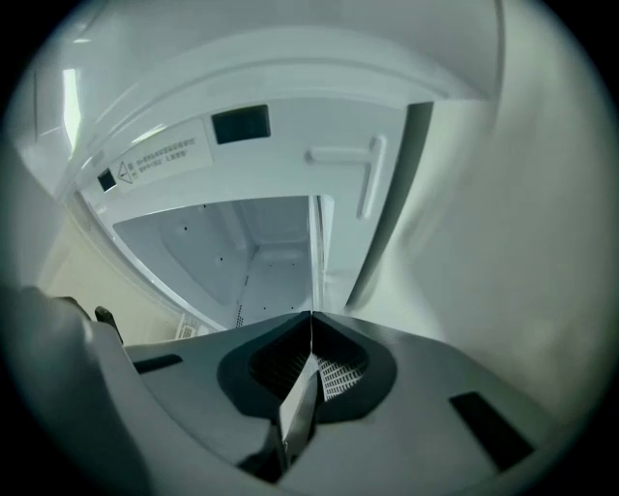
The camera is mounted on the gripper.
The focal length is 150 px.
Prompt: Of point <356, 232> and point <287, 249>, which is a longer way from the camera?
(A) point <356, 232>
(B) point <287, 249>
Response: B

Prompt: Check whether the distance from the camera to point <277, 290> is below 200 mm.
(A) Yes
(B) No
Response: B

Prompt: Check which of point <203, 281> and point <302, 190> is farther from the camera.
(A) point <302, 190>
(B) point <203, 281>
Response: B

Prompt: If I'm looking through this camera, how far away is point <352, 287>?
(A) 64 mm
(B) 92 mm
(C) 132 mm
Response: C

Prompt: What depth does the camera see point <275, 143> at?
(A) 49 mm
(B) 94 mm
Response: A

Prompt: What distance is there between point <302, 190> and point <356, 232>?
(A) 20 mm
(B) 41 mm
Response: B

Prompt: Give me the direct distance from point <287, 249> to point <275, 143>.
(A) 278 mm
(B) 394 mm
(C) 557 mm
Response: B

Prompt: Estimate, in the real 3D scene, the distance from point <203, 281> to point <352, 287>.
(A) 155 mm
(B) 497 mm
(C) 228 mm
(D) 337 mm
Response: C

